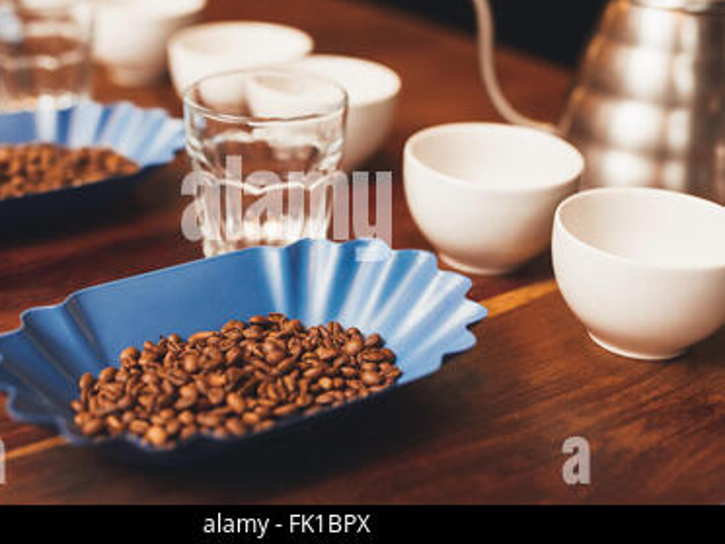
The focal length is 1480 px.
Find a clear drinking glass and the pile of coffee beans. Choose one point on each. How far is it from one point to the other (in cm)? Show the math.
Clear drinking glass: at (262, 156), depth ≈ 78.2 cm
Pile of coffee beans: at (232, 379), depth ≈ 66.1 cm
Difference in the image plane ≈ 10.6 cm
Depth difference = 78.2 - 66.1 = 12.1 cm
Distance = √(difference in the image plane² + depth difference²) = √(10.6² + 12.1²) = 16.1 cm
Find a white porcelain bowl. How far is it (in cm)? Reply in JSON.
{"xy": [488, 192], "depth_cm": 74.7}
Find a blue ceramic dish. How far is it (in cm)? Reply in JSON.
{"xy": [205, 303], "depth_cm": 71.5}
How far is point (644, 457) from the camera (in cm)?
65.5
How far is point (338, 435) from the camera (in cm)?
66.1
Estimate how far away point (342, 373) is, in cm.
66.7
